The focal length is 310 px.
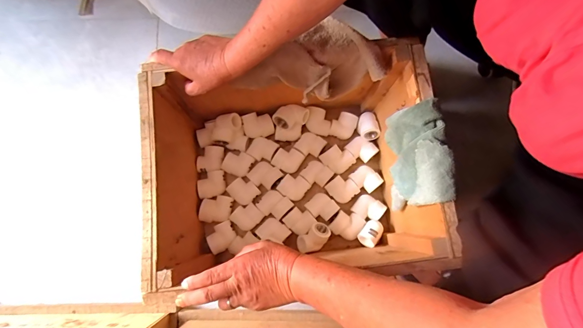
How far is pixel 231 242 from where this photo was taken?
647 millimetres

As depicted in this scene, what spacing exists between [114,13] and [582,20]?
95.8 cm

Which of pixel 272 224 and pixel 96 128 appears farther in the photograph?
pixel 96 128

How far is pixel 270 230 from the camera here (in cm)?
65.2

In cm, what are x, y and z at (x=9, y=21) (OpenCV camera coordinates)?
(-75.5, -38.2, 82.3)

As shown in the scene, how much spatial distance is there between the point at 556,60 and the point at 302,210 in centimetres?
50.4

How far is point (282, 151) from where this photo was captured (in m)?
0.68

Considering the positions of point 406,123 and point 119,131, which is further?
point 119,131

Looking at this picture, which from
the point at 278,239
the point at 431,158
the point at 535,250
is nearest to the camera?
the point at 535,250

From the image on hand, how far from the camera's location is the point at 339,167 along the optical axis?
670 mm

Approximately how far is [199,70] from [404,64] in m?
0.31

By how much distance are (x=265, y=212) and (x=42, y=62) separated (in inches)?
27.87

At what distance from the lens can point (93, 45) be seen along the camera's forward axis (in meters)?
0.79

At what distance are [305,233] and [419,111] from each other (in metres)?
0.33

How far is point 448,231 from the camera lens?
1.397 feet

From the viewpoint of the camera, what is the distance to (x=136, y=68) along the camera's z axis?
0.79 metres

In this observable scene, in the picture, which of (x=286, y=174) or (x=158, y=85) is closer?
(x=158, y=85)

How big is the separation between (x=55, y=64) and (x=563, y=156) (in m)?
1.02

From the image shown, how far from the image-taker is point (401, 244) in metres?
0.55

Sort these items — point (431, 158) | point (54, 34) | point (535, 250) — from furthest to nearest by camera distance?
point (54, 34) → point (431, 158) → point (535, 250)

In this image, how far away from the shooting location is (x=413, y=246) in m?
0.49

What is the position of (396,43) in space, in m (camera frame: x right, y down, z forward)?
(0.160, -0.184, 0.477)

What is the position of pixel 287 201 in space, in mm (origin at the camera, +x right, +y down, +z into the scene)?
(-8, 77, 654)
